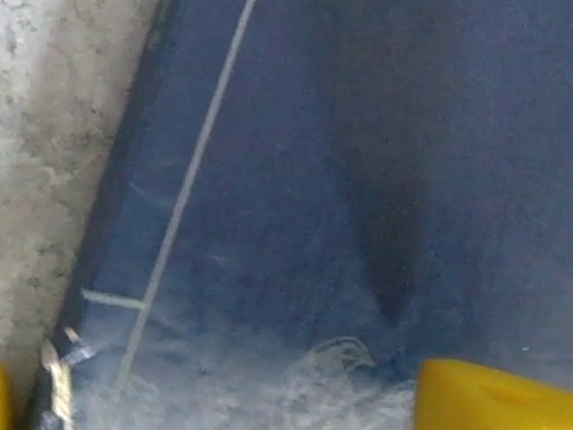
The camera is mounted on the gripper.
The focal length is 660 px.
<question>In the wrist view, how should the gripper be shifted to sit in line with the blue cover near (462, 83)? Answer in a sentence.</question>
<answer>3.4 cm to the right and 4.1 cm up should do it.</answer>
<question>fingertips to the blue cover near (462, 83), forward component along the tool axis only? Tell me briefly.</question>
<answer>1.6 cm or so.</answer>
